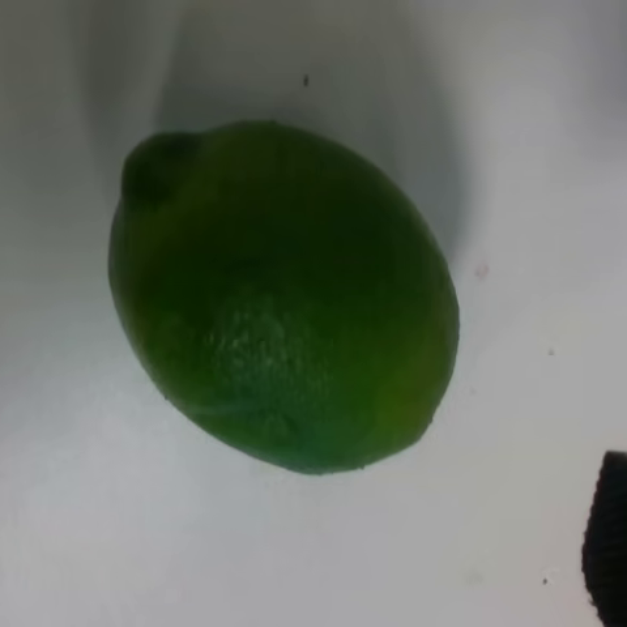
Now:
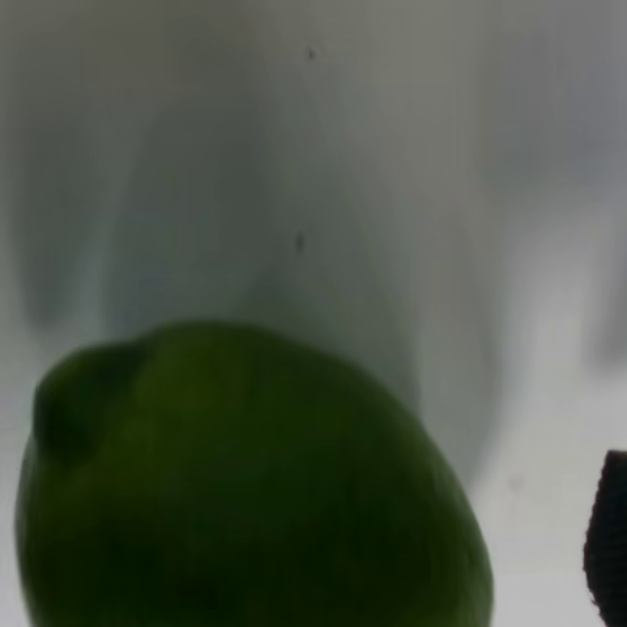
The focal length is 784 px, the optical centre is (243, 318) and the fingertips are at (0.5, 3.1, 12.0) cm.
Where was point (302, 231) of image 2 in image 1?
[309, 73]
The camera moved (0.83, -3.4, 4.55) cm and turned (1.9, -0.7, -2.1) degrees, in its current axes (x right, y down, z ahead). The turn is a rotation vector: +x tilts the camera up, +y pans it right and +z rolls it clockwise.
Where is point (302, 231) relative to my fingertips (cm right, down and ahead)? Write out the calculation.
Same point in image 1: (309, 73)
Lens distortion: small
Without the rotation = (309, 73) rotated by (-1.9, 0.7, 2.1) degrees = (326, 104)
Parallax in y = 104 − 231 = -127 px
Pixels from centre = 104 − 318 = -214 px
Depth = (focal length × move down − pixels from centre × move ahead) ÷ parallax = (784 × (-3.4) − (-214) × 4.55) ÷ (-127) = (-2665.6 − (-973.7)) ÷ (-127) = -1691.9 ÷ (-127) = 13.3 cm
Right of the camera = (x − centre x) × depth ÷ focal length = (302 − 243) × 13.3 ÷ 784 = 1.0 cm
Down from the camera = (y − centre y) × depth ÷ focal length = (231 − 318) × 13.3 ÷ 784 = -1.5 cm
From the fingertips = (right, down, depth) − fingertips = (1.0, -1.5, 13.3) − (0.5, 3.1, 12.0) = (0.5, -4.6, 1.3) cm
Is that point where the fingertips would close? no
